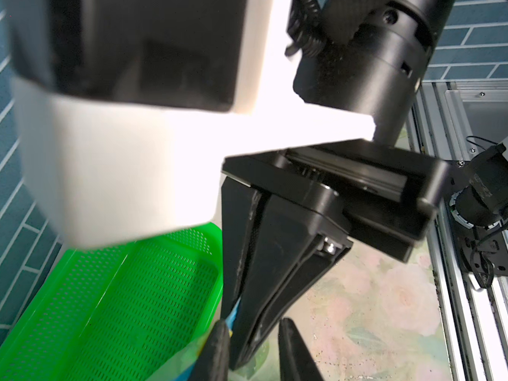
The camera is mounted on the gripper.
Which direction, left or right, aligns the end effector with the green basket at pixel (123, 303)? left
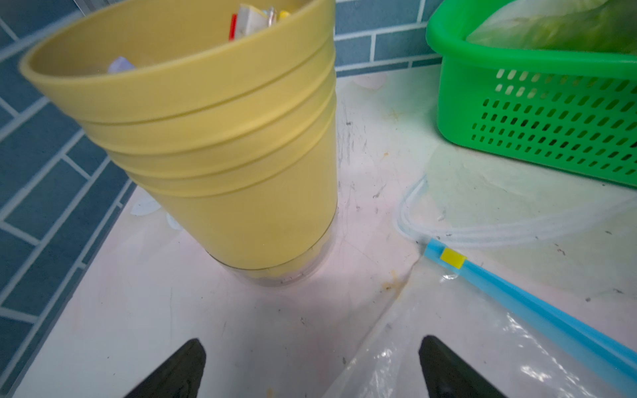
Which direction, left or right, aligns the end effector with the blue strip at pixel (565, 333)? right
